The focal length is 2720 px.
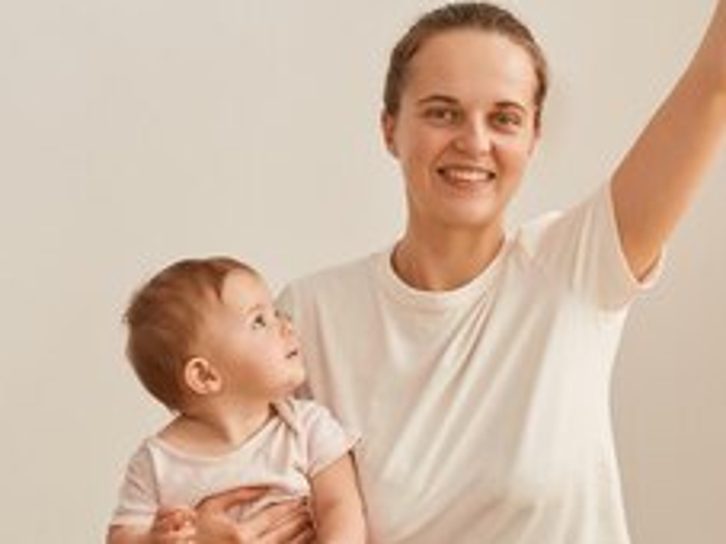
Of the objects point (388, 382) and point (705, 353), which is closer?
point (388, 382)

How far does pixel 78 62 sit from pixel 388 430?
48.9 inches

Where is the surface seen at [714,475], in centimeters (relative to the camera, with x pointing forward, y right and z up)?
(365, 47, -27)

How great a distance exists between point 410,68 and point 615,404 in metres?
1.33

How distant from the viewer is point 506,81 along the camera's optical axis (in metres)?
2.34

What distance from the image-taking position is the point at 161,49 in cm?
350

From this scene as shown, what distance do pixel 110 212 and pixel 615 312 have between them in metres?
1.23

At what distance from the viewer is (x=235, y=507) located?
2.35 m

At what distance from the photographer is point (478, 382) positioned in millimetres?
2368

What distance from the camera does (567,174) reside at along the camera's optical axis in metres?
3.60

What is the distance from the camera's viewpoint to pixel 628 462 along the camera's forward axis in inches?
143

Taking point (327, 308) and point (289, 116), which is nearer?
point (327, 308)

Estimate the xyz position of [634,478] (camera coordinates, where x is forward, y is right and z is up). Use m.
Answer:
(3.63, 0.36, -0.28)

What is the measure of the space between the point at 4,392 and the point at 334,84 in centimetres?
58

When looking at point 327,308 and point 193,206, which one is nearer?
point 327,308

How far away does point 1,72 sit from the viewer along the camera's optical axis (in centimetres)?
346

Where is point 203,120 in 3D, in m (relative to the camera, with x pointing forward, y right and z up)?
(3.51, -0.21, 0.20)

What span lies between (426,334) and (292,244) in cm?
114

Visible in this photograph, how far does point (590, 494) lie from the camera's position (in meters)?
2.35

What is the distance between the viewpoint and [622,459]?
11.9 feet

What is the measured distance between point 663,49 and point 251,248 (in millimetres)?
613
